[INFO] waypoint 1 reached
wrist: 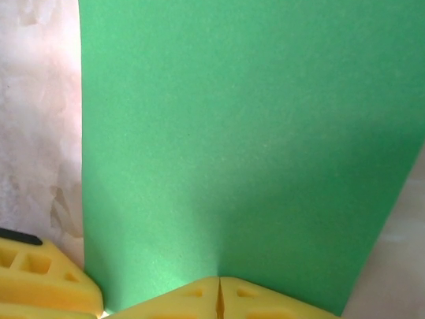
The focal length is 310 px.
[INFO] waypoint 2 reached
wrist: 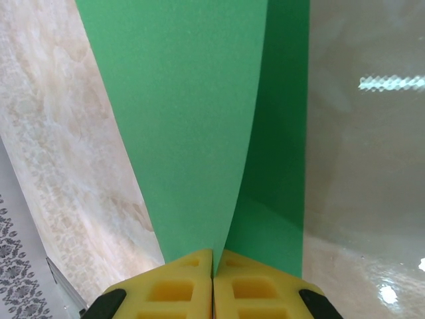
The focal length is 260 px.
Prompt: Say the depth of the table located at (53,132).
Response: 26.8 centimeters

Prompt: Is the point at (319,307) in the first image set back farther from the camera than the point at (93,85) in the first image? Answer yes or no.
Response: no

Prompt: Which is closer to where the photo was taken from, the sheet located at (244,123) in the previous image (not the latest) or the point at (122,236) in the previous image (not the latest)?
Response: the sheet located at (244,123) in the previous image (not the latest)

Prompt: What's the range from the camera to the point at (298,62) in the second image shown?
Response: 8.1 centimeters

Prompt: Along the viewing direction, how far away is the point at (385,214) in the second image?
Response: 7.9 centimeters

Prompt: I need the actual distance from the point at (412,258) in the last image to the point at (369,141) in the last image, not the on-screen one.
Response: 3.8 centimeters

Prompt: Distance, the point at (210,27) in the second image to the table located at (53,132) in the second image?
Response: 24.0 centimeters

